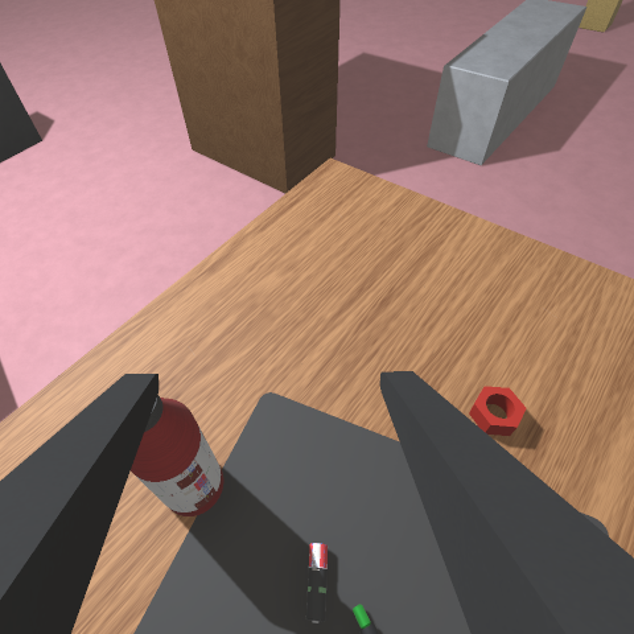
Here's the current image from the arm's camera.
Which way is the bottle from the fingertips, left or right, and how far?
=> 6.2 cm to the left
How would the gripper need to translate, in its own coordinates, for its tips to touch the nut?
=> 21.6 cm to the right, 17.1 cm down and 26.3 cm forward
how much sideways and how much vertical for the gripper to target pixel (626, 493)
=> 29.3 cm to the right and 21.7 cm down
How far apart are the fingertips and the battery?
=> 29.5 cm
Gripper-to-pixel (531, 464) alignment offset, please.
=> 22.6 cm to the right and 20.7 cm down
